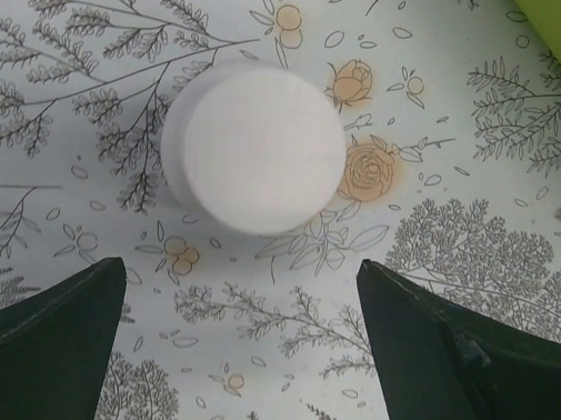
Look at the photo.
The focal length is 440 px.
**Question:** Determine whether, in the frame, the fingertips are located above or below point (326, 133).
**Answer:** Below.

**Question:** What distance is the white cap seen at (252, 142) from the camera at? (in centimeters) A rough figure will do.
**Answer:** Approximately 10 centimetres.

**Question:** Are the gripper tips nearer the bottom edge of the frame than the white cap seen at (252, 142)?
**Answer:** Yes.

